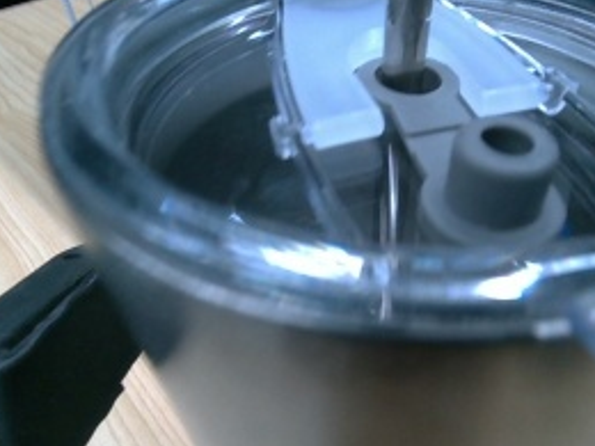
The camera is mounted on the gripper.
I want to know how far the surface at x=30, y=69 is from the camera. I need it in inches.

17.0

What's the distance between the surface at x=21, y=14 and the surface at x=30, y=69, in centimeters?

13.4

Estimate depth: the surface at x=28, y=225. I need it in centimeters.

29.1

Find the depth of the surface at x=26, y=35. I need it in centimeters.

48.5

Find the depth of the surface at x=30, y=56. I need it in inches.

17.8

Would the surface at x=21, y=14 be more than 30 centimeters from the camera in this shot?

Yes

